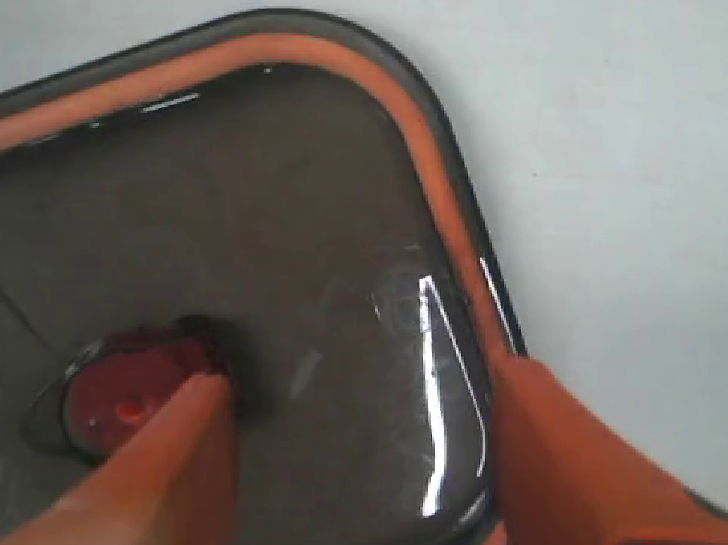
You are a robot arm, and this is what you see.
- Compared with the lid at pixel <290, 194>, does the valve at pixel <122, 398> have more room between it and the photo's bottom edge?
- No.
- If the robot exchanged the positions of the lid at pixel <290, 194> and the valve at pixel <122, 398>, would the lid at pixel <290, 194> appear on the right or left of the valve at pixel <122, 398>?
- Left.
- Wiping the photo from its right edge toward its left edge, which gets reached sooner, the lid at pixel <290, 194> or the valve at pixel <122, 398>?
- The lid.
- Cutting away the image from the bottom up, is the lid at pixel <290, 194> gone before the valve at pixel <122, 398>?
- No.
